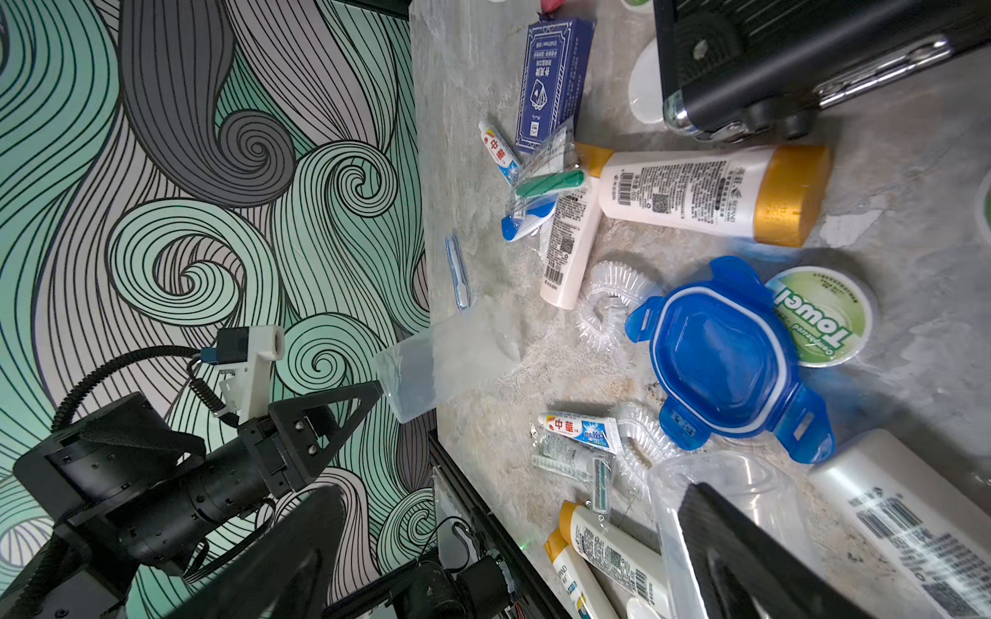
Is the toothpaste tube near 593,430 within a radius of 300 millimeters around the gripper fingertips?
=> yes
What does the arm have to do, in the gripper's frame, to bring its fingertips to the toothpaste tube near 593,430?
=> 74 millimeters to the right, 132 millimeters down and 158 millimeters forward
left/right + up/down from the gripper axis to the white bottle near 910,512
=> 160 millimeters to the right and 42 millimeters down
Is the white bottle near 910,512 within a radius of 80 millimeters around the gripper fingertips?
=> no
